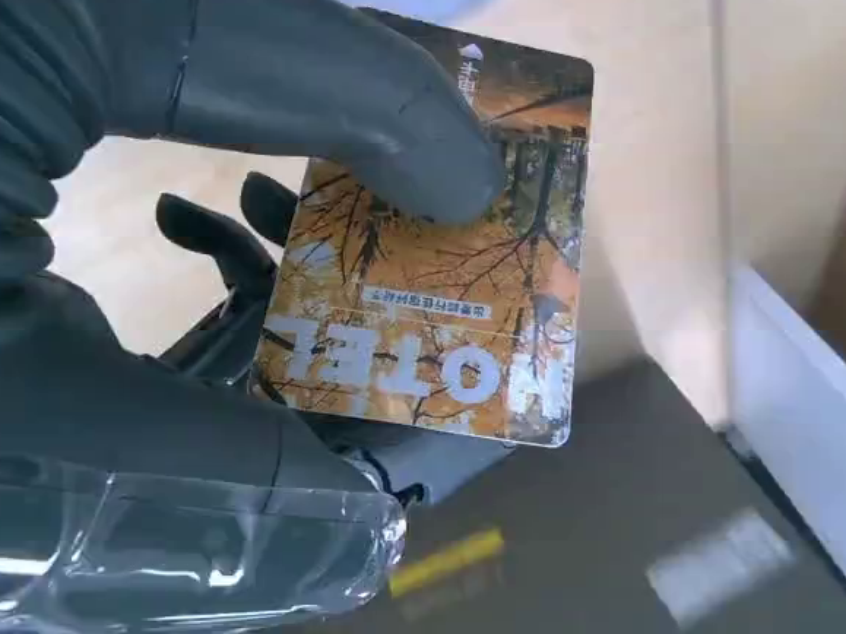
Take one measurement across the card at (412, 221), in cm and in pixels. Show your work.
Actual span ≈ 5.4 cm
Opposite edges: (299, 205), (581, 247)
Span in pixels = √((581 - 299)² + (247 - 205)²) = 285 px
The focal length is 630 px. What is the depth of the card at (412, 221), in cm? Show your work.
Depth = focal length × actual span / span in pixels = 630 × 5.4 / 285 = 11.9 cm
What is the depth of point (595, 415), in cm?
43.6
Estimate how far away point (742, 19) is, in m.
0.311
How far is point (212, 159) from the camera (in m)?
0.275
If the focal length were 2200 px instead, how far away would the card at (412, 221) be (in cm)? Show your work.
Depth = focal length × actual span / span in pixels = 2200 × 5.4 / 285 = 41.7 cm
